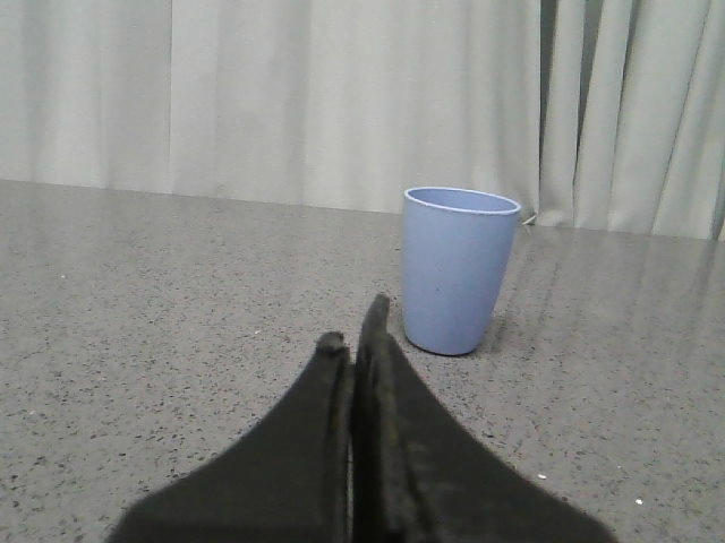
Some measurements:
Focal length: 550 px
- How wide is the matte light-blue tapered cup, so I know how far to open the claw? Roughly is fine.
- 7 cm
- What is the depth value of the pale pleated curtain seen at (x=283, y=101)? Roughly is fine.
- 75 cm
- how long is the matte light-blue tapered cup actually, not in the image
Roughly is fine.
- 12 cm
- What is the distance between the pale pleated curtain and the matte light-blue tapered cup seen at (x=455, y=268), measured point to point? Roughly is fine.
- 47 cm
